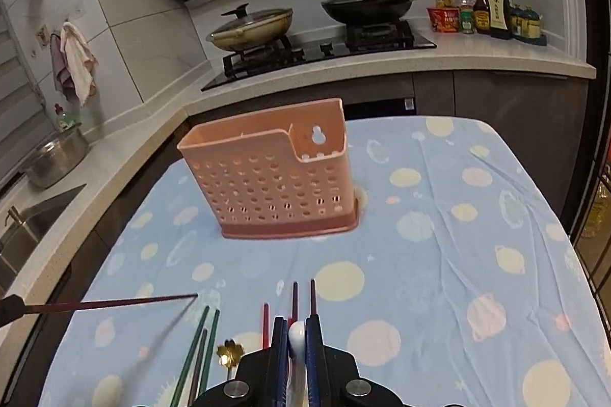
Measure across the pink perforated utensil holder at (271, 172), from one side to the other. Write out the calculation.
True span ≈ 15.9 cm
Opposite edges: (258, 111), (277, 238)
Span in the image = √((277 - 258)² + (238 - 111)²) = 128 px
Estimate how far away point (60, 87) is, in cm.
74.8
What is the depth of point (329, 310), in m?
0.309
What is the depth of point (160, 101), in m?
0.935
